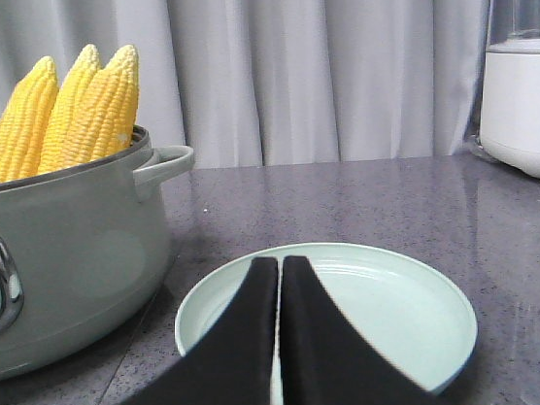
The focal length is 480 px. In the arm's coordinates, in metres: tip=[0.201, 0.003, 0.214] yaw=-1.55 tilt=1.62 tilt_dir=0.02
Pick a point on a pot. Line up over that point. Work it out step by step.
Pot: pixel (58, 246)
Where the gripper would land: below the picture
Gap right in the picture ~ -0.135 m
Gap up in the picture ~ 0.164 m
Picture right, in the arm's axes = (cos(yaw), sin(yaw)) = (cos(-1.55), sin(-1.55)) = (0.021, -1.000)
Picture up, in the arm's axes = (-sin(yaw), cos(yaw)) = (1.000, 0.021)
Move = gap right * picture right + gap up * picture up = -0.135 * (0.021, -1.000) + 0.164 * (1.000, 0.021) = (0.161, 0.138) m
Target = tip + move = (0.201, 0.003) + (0.161, 0.138) = (0.362, 0.141) m
Length of the move = sqrt(0.161**2 + 0.138**2) = 0.212 m
Already lined up (within 0.02 m)? 0.212 >= 0.02, so no
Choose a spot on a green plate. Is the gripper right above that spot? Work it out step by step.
Green plate: pixel (397, 314)
Where the gripper would land: below the picture
Gap right in the picture ~ 0.083 m
Gap up in the picture ~ 0.191 m
Picture right, in the arm's axes = (cos(yaw), sin(yaw)) = (cos(-1.55), sin(-1.55)) = (0.021, -1.000)
Picture up, in the arm's axes = (-sin(yaw), cos(yaw)) = (1.000, 0.021)
Move = gap right * picture right + gap up * picture up = 0.083 * (0.021, -1.000) + 0.191 * (1.000, 0.021) = (0.193, -0.079) m
Target = tip + move = (0.201, 0.003) + (0.193, -0.079) = (0.394, -0.076) m
Length of the move = sqrt(0.193**2 + (-0.079)**2) = 0.209 m
Lined up (within 0.02 m)? 0.209 >= 0.02, so no
